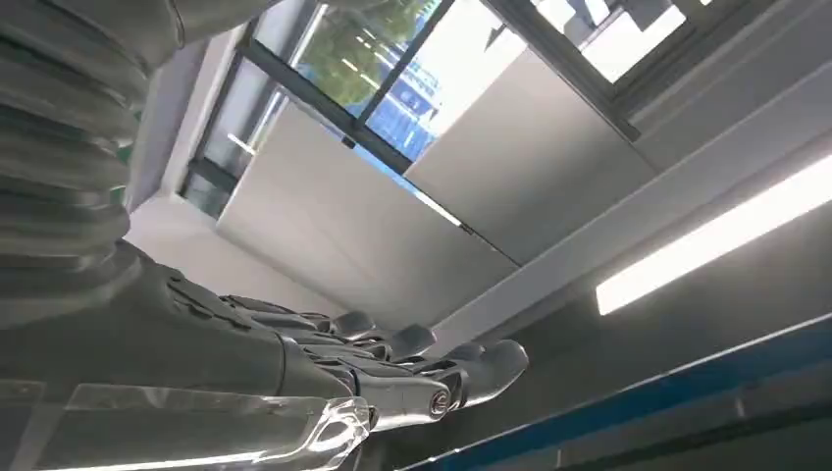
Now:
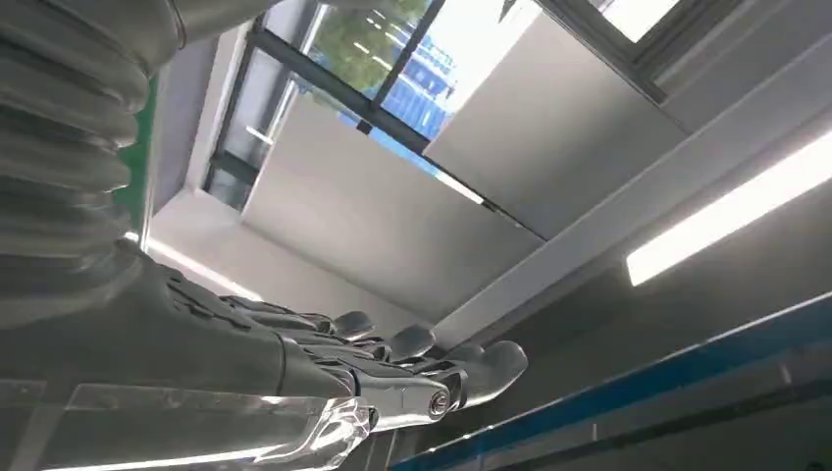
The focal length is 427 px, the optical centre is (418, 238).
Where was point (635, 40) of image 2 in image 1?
[612, 81]
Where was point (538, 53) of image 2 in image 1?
[521, 84]
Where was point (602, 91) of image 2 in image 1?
[580, 126]
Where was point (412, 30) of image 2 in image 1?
[401, 53]
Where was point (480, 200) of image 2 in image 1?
[458, 223]
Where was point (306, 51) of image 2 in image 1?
[294, 64]
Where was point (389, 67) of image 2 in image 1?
[376, 86]
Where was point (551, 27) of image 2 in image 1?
[535, 61]
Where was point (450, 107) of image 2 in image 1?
[434, 129]
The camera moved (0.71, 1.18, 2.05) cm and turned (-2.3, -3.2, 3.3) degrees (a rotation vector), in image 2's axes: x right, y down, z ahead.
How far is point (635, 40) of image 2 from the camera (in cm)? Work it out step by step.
Same point in image 1: (612, 81)
Lens distortion: small
With the camera's turn undone = (612, 81) rotated by (2.3, 3.2, -3.3) degrees = (635, 44)
Disparity in y = 44 − 40 = 4 px, too small to triangulate
Depth ≈ 254.3 cm
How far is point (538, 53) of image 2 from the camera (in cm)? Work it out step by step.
Same point in image 1: (521, 84)
Lens distortion: small
With the camera's turn undone = (521, 84) rotated by (2.3, 3.2, -3.3) degrees = (539, 55)
Disparity in y = 55 − 53 = 2 px, too small to triangulate
Depth ≈ 260.4 cm
